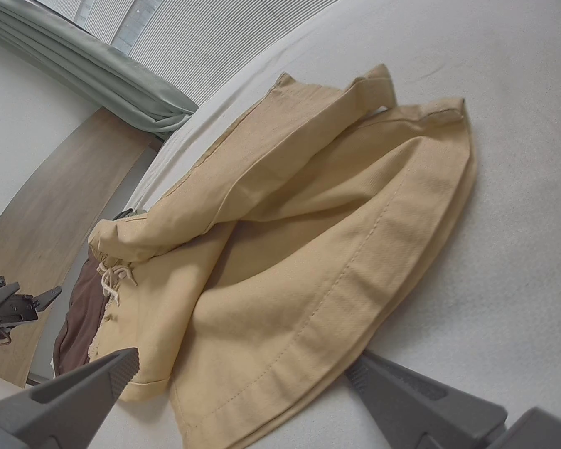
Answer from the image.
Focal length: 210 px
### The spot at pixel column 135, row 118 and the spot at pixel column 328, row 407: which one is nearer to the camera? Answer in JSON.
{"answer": "spot at pixel column 328, row 407"}

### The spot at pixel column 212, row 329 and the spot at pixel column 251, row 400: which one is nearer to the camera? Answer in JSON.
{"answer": "spot at pixel column 251, row 400"}

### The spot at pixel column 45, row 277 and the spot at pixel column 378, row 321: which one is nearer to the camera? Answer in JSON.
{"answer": "spot at pixel column 378, row 321"}

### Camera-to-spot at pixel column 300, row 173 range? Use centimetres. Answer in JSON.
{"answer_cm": 11.1}

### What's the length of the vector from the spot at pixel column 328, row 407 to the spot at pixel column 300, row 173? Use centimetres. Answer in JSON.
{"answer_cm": 10.3}

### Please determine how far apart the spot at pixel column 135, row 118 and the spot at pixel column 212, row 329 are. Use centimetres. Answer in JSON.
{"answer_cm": 133.7}

